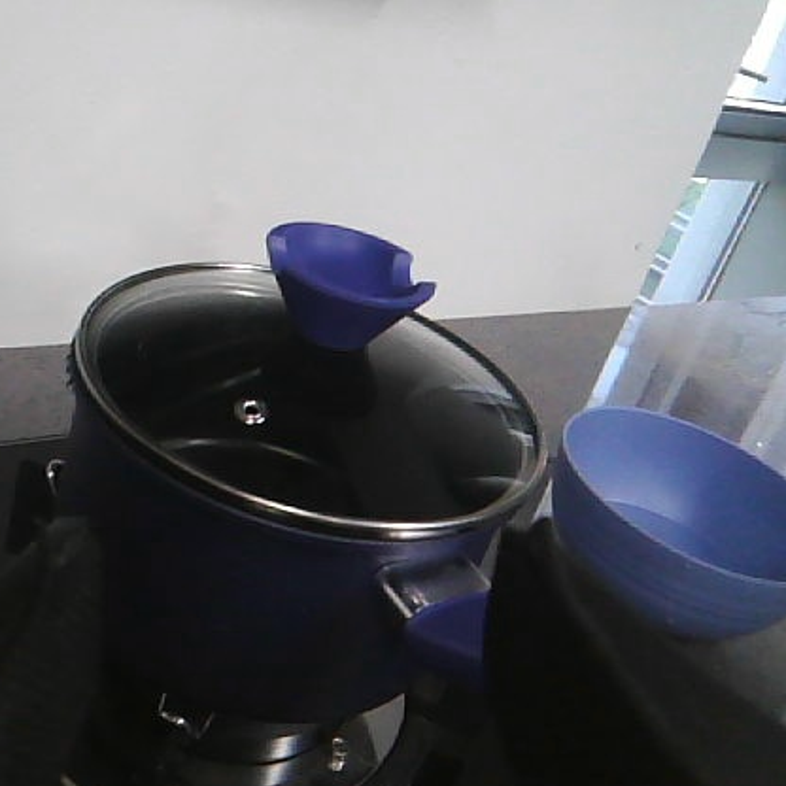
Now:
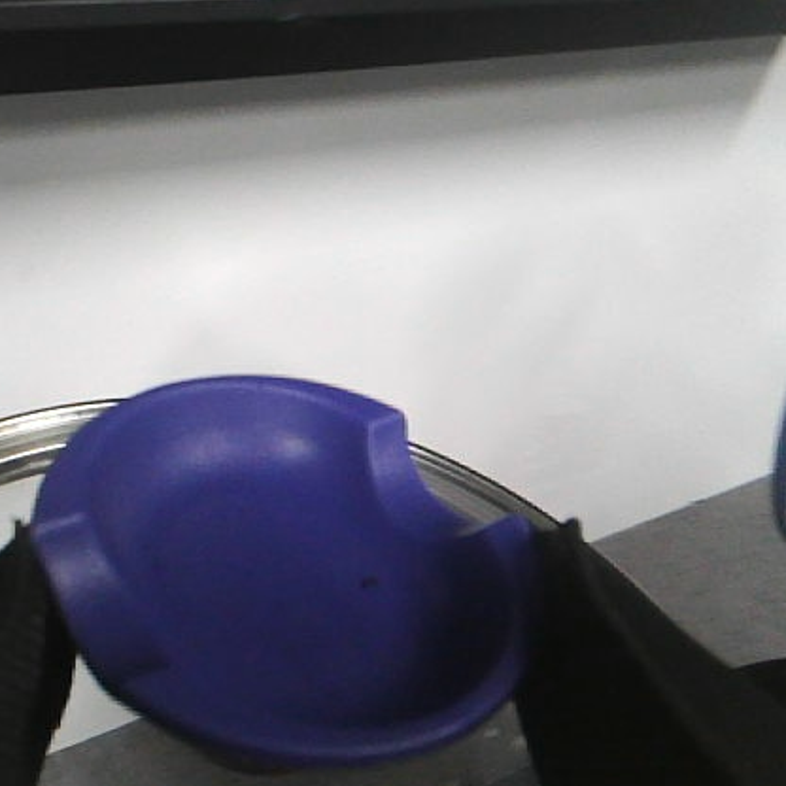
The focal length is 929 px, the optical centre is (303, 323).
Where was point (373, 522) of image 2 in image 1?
moved
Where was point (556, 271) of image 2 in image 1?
[220, 67]
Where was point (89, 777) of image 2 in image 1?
out of view
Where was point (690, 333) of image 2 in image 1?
[339, 165]
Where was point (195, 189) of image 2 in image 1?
out of view
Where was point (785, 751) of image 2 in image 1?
on the gripper
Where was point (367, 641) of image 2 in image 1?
moved
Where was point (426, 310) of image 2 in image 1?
[99, 62]
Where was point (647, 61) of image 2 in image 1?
out of view
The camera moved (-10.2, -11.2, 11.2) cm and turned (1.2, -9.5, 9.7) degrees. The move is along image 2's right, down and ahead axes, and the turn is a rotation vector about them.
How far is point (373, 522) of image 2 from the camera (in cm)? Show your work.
Same point in image 1: it moved, so can't triangulate
Depth by eye ≈ 12.7 cm
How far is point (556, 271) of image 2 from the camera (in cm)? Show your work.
Same point in image 1: (220, 67)
Lens distortion: small
Corrected for the turn = (220, 67) rotated by (-1.2, 9.5, -9.7) degrees = (334, 93)
Parallax in x = 334 - 556 = -222 px
Pixels from centre = 334 - 303 = 31 px
Depth = (focal length · move right - pixels from centre · move ahead) / parallax = (929 · (-10.2) - 31 · 11.2) / (-222) = (-9475.8 - 347.2) / (-222) = -9823 / (-222) = 44.2 cm
